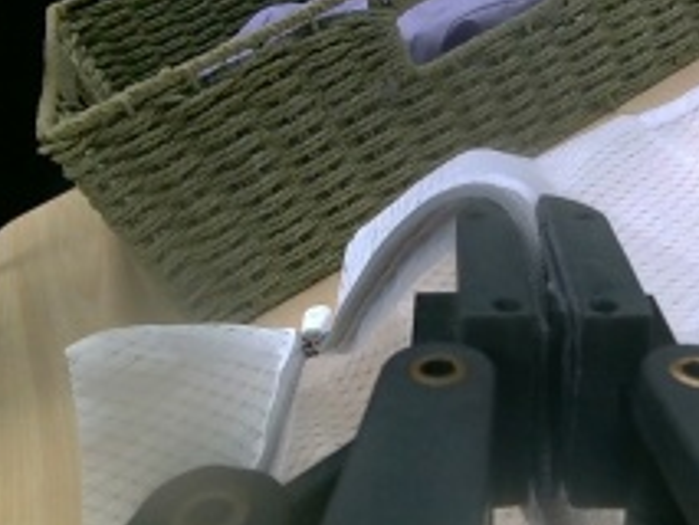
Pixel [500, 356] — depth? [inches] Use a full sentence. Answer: The distance between the lens and pixel [500, 356] is 3.1 inches.
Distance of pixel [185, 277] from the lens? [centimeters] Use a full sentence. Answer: Along the camera's viewing axis, pixel [185, 277] is 33.7 centimeters out.
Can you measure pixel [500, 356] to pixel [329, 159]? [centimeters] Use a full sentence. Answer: The vector from pixel [500, 356] to pixel [329, 159] has a length of 26.1 centimeters.
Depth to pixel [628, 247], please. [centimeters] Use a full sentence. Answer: Pixel [628, 247] is at a depth of 28.4 centimeters.
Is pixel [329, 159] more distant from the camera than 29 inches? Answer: No.
